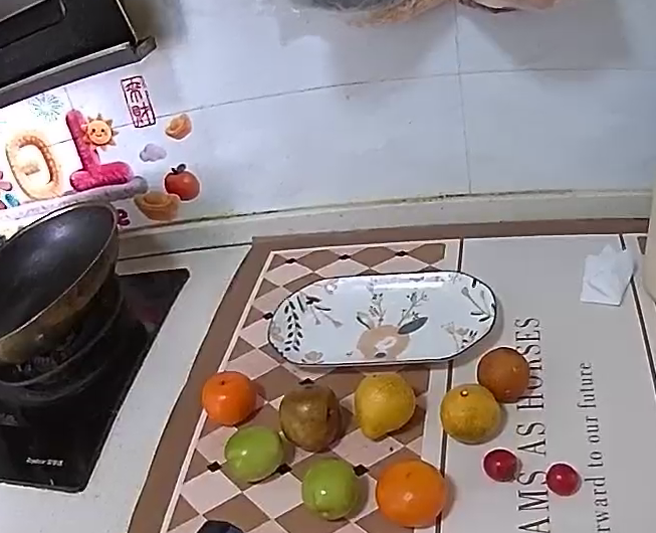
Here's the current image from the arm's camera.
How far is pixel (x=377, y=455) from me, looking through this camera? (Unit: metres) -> I'd say 0.606 metres.
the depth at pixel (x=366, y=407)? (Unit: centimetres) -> Maybe 60.4 centimetres.
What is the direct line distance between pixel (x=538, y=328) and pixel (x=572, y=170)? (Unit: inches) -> Around 10.2 inches, point to point.
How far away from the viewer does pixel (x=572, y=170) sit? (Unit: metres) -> Around 0.813 metres.
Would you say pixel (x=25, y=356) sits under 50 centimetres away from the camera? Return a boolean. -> false
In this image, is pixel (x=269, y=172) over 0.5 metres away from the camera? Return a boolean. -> true
